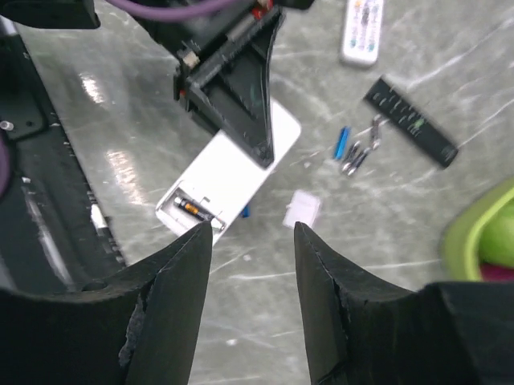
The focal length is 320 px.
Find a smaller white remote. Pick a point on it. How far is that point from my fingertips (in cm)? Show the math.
Where the fingertips would meet: pixel (251, 230), depth ~ 14.9 cm
Smaller white remote: pixel (361, 32), depth ~ 40.8 cm
Ahead = object depth - fingertip depth = 40.8 - 14.9 = 25.9 cm
Right of the fingertips ~ 13.4 cm
Down from the fingertips ~ -22.5 cm
Distance = sqrt(ahead**2 + right**2 + down**2) = sqrt(25.9**2 + 13.4**2 + (-22.5)**2) = 36.8 cm
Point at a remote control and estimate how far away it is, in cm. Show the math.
Location: (389, 103)
Edge pixels: (372, 87), (453, 159)
Span in pixels = sqrt((453 - 372)**2 + (159 - 87)**2) = 108 px
True span ~ 15.0 cm
Depth = focal length * true span / span in pixels = 320 * 15.0 / 108 = 44.4 cm
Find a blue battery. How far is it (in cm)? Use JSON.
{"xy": [345, 132], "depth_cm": 41.5}
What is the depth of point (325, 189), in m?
0.417
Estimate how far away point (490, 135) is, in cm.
45.7
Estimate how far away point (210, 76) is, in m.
0.223
